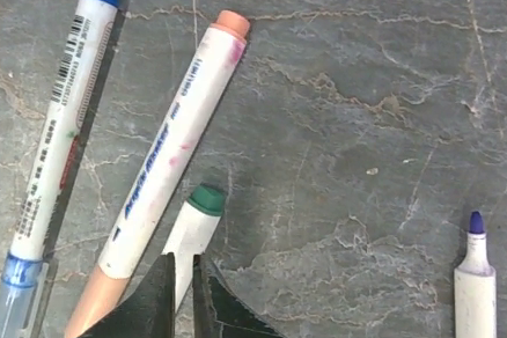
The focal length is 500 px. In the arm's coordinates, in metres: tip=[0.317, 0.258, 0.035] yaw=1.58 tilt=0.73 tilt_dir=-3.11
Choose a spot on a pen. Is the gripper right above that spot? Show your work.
Pen: at (222, 42)
Where the gripper would land: (185, 248)
Error right in the picture ≈ 0.012 m
Error up in the picture ≈ 0.067 m
Picture right, in the arm's axes = (cos(yaw), sin(yaw)) = (cos(1.58), sin(1.58)) = (-0.009, 1.000)
Picture up, in the arm's axes = (-sin(yaw), cos(yaw)) = (-1.000, -0.009)
Move = error right × picture right + error up × picture up = 0.012 × (-0.009, 1.000) + 0.067 × (-1.000, -0.009) = (-0.067, 0.011) m
Goal = tip + move = (0.317, 0.258) + (-0.067, 0.011) = (0.250, 0.269) m
Length of the move = √((-0.067)² + 0.011²) = 0.068 m
Lined up (within 0.02 m)? 0.068 ≥ 0.02, so no
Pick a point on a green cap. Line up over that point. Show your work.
Green cap: at (206, 200)
Where the gripper would land: (185, 248)
Error right in the picture ≈ 0.007 m
Error up in the picture ≈ 0.016 m
Picture right, in the arm's axes = (cos(yaw), sin(yaw)) = (cos(1.58), sin(1.58)) = (-0.009, 1.000)
Picture up, in the arm's axes = (-sin(yaw), cos(yaw)) = (-1.000, -0.009)
Move = error right × picture right + error up × picture up = 0.007 × (-0.009, 1.000) + 0.016 × (-1.000, -0.009) = (-0.016, 0.007) m
Goal = tip + move = (0.317, 0.258) + (-0.016, 0.007) = (0.301, 0.265) m
Length of the move = √((-0.016)² + 0.007²) = 0.017 m
Lined up before moving (within 0.02 m)? 0.017 < 0.02, so yes
